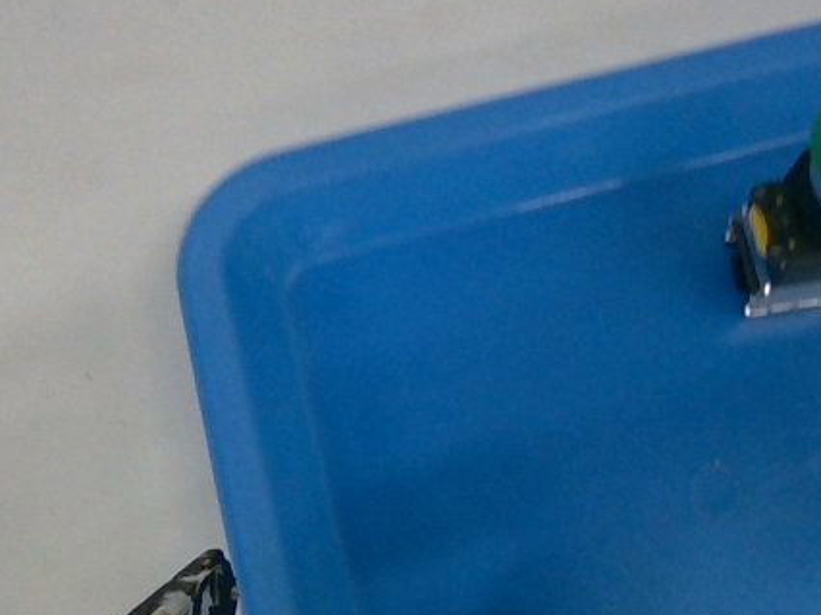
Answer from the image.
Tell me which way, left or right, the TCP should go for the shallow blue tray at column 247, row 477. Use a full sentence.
To bring the tool in line with the shallow blue tray at column 247, row 477, nudge it left.
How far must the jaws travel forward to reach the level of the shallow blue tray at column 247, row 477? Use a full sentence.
Along the tool axis, the shallow blue tray at column 247, row 477 sits beyond the tool tip by 4 in.
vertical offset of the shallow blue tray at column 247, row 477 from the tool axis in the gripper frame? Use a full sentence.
The up/down move of the end effector in its own frame that lines it up with the shallow blue tray at column 247, row 477 is 2 in down.
